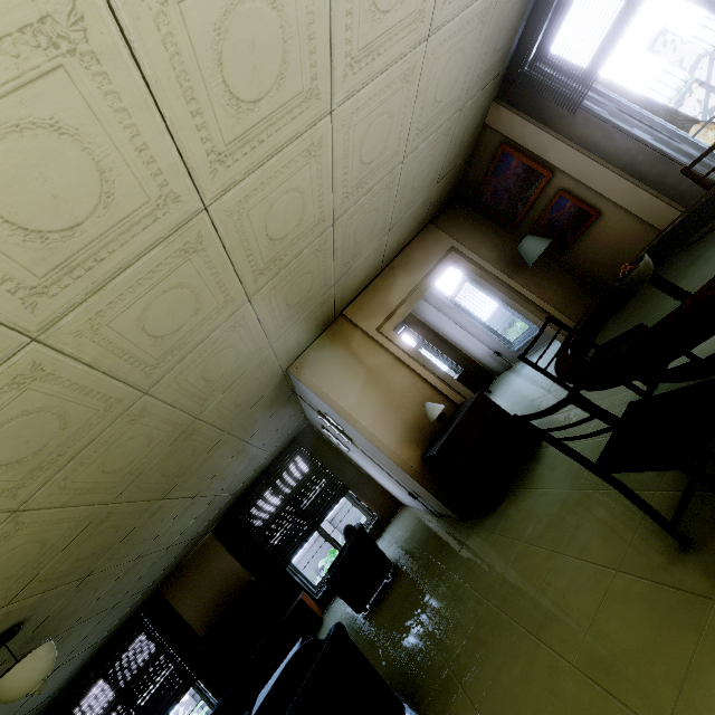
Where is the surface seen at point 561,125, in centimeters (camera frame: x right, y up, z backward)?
(231, 262, -404)

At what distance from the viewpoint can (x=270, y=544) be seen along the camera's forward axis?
24.4ft

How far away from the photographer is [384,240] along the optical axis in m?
4.45

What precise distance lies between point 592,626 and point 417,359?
329 centimetres

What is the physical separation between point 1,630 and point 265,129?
4578 millimetres

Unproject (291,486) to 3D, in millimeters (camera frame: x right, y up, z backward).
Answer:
(-1454, -2823, -7820)

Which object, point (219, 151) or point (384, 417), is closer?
point (219, 151)

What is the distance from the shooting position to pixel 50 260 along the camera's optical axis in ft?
4.72

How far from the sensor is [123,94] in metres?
1.27

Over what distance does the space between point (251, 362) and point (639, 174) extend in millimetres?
4625

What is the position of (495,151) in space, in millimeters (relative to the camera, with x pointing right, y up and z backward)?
(1839, 2748, -4766)

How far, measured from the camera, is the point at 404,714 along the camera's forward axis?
7.86 feet

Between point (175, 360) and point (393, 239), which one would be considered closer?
point (175, 360)

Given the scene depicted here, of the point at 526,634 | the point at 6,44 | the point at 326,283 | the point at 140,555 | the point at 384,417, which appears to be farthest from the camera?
the point at 140,555

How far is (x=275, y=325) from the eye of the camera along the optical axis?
3.51m

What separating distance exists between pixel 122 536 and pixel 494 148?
650 centimetres

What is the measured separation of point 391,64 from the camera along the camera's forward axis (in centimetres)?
234

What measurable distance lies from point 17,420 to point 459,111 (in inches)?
174

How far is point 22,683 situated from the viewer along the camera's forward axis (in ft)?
9.78

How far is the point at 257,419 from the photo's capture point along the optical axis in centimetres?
505

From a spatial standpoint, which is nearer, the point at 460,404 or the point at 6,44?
the point at 6,44

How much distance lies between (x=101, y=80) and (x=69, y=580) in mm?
4391

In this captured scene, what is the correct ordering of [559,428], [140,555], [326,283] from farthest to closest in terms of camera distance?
[140,555]
[326,283]
[559,428]
